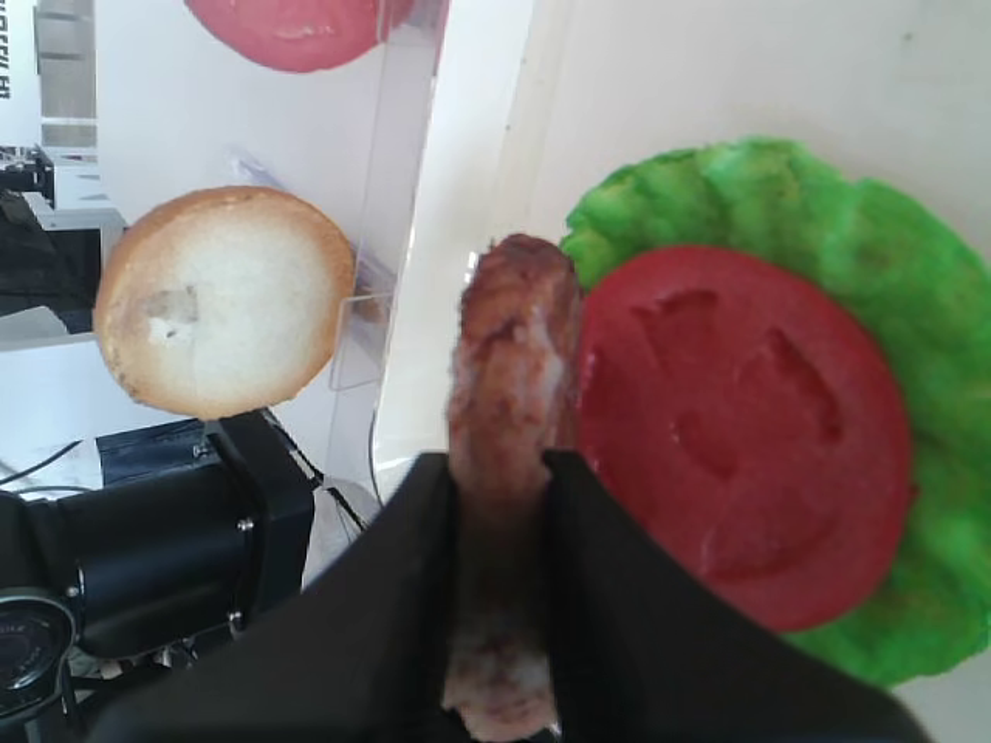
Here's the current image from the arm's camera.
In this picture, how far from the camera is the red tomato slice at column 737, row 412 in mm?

151 millimeters

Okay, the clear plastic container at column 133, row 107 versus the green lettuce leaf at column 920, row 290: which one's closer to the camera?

the green lettuce leaf

